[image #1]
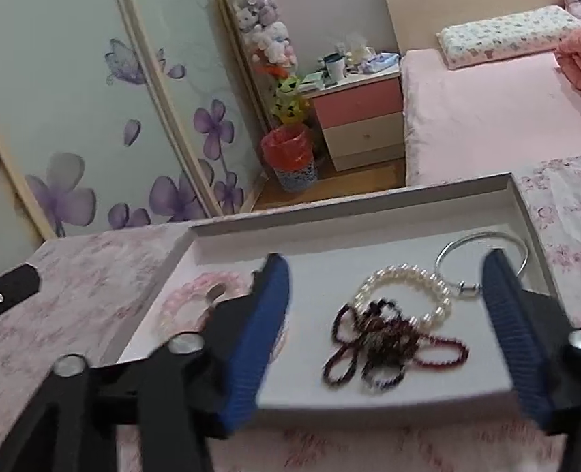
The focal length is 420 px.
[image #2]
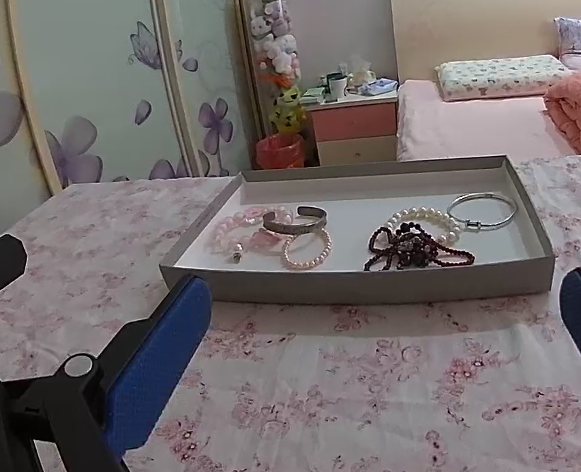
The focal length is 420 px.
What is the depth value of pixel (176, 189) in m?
0.6 meters.
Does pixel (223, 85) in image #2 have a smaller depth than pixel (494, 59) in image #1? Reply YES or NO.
NO.
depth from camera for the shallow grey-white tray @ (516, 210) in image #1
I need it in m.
0.3 meters.
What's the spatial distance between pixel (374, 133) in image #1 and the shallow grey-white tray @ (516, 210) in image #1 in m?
1.8 meters.
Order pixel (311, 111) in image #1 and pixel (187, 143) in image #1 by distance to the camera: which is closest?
Pixel (187, 143) in image #1.
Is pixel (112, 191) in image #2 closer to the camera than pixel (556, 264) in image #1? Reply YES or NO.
NO.
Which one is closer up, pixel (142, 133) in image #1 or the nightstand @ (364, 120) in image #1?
Pixel (142, 133) in image #1.
